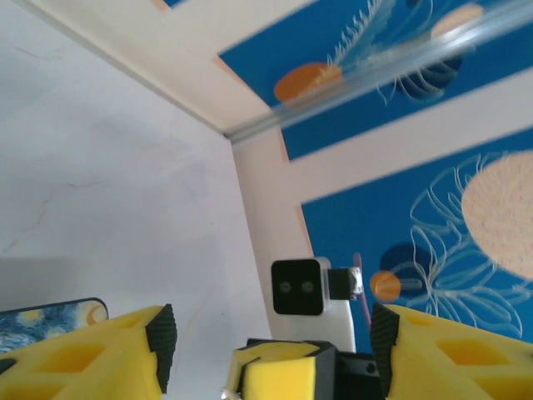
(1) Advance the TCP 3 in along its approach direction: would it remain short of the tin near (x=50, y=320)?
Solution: yep
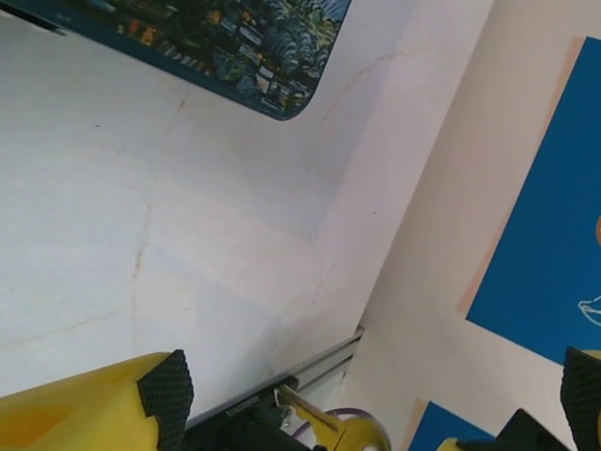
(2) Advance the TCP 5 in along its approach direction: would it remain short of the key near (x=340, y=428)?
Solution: yep
